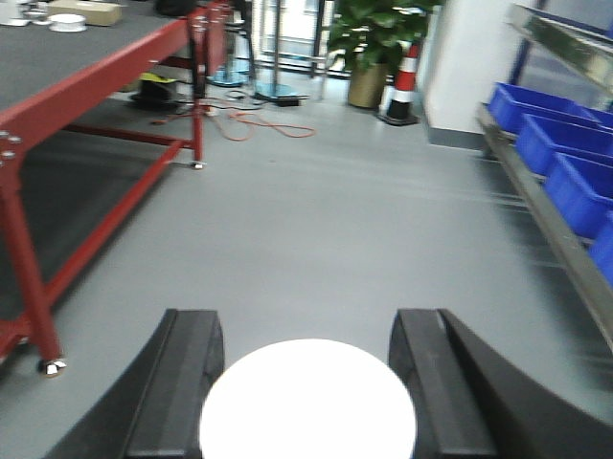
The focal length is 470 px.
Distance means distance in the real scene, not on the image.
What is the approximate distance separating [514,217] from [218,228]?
146.2cm

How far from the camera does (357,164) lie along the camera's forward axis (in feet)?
8.959

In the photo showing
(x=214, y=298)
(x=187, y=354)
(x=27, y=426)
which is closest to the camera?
(x=187, y=354)

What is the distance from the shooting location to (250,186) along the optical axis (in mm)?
2404

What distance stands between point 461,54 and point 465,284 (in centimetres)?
150.1

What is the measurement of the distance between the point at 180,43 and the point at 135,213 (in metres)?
0.760

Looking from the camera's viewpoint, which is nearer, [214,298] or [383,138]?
[214,298]

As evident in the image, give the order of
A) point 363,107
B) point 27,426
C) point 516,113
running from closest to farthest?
point 27,426 → point 516,113 → point 363,107

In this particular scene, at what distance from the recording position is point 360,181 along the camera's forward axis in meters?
2.570

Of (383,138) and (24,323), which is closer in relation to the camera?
(24,323)

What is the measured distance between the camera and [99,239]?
1713 mm

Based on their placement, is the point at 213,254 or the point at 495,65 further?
the point at 495,65

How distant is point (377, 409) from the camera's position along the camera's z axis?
94mm

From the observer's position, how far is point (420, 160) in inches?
112.39

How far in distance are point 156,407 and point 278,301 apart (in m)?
1.675

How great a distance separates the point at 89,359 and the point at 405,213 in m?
1.511

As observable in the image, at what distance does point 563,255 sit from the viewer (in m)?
1.624

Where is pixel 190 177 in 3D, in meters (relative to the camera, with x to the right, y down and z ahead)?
(-0.595, -0.187, 2.429)

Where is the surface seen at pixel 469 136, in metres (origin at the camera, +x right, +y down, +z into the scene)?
(1.030, -0.491, 3.012)

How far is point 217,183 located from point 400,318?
7.683 feet

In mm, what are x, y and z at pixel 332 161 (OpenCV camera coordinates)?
(152, -305, 2736)

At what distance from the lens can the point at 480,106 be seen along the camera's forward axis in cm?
276.7

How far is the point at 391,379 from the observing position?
102mm
